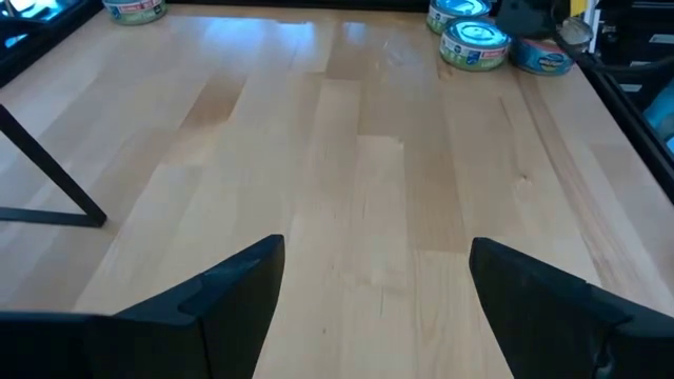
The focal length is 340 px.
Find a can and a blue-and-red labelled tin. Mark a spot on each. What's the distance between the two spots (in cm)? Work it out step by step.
Can: at (474, 42), depth ≈ 40.5 cm
Blue-and-red labelled tin: at (537, 56), depth ≈ 40.9 cm
Difference in the image plane ≈ 8.0 cm
Depth difference = 40.9 - 40.5 = 0.4 cm
Straight-line distance = sqrt(difference in the image plane^2 + depth difference^2) = sqrt(8.0^2 + 0.4^2) = 8.0 cm
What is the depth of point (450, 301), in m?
0.239
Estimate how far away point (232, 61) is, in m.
0.430
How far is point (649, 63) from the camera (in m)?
0.541
